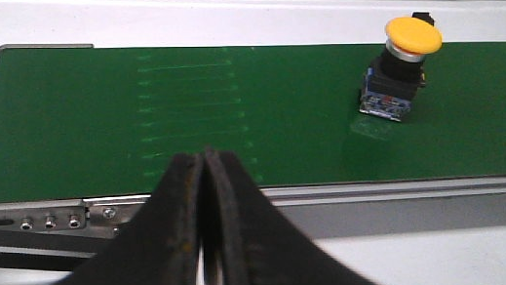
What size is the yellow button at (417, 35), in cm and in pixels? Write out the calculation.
Physical size: about 3.7 cm
Opposite edges: (387, 35), (441, 35)
Size in the image = 441 - 387 = 54 px
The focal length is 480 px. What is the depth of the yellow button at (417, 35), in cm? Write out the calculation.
Depth = focal length * physical size / size in the image = 480 * 3.7 / 54 = 32.9 cm
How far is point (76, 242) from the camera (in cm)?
29.5
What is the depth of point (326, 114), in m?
0.375
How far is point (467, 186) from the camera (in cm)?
34.5
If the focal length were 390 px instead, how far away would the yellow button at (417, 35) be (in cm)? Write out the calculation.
Depth = focal length * physical size / size in the image = 390 * 3.7 / 54 = 26.7 cm
